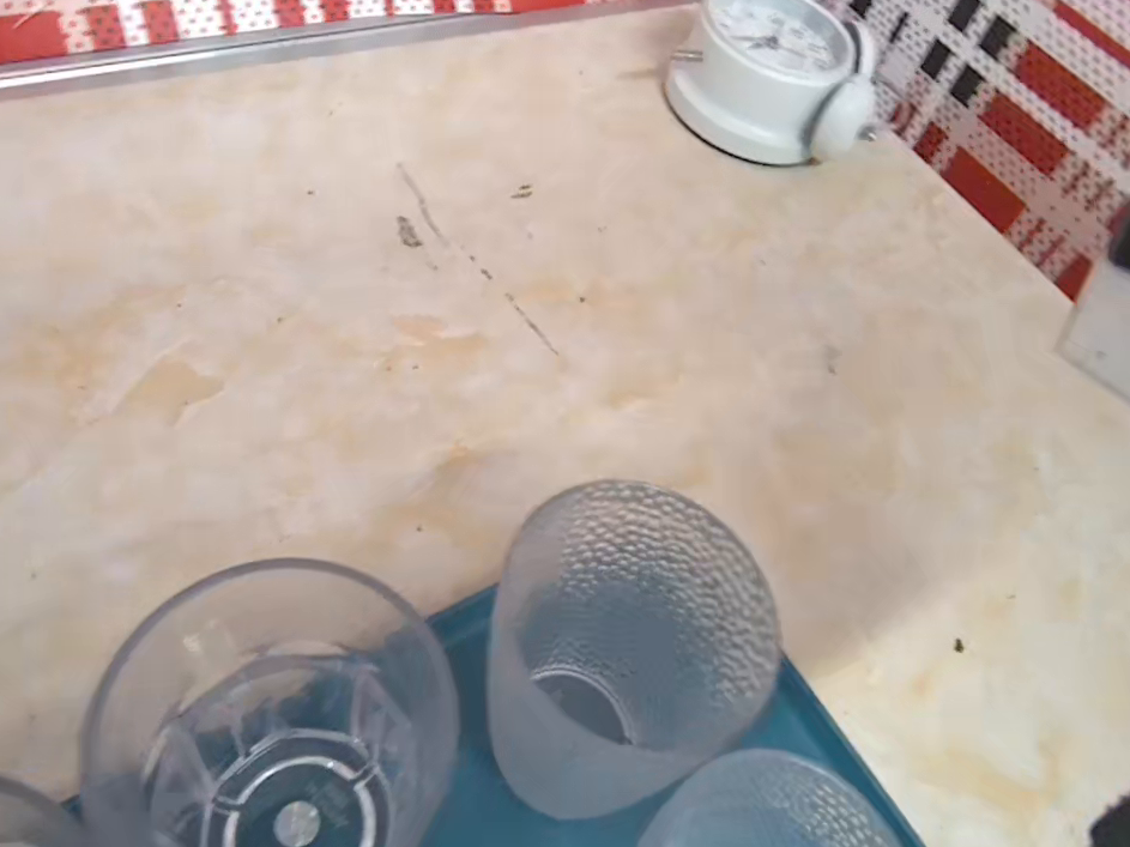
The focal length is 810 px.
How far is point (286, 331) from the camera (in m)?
0.374
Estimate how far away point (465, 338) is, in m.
0.395
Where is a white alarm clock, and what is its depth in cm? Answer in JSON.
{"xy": [773, 72], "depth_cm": 48.8}
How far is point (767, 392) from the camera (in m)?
0.420
